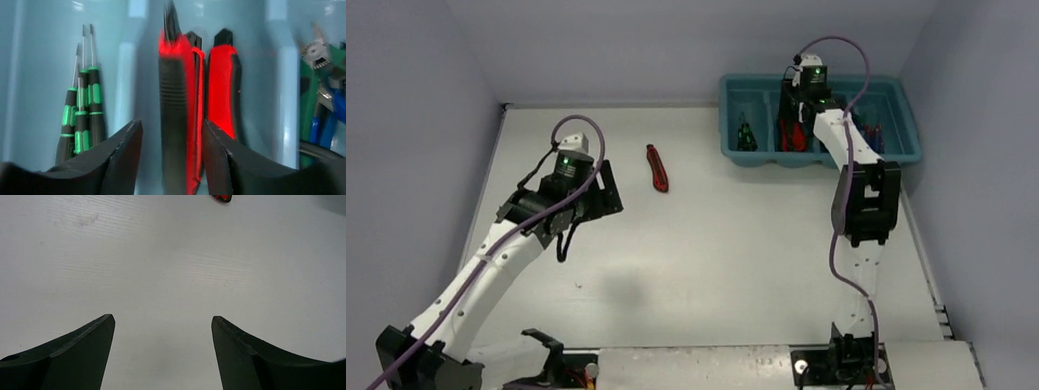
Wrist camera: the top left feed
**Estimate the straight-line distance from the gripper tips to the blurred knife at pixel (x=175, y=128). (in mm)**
9 millimetres, roughly.

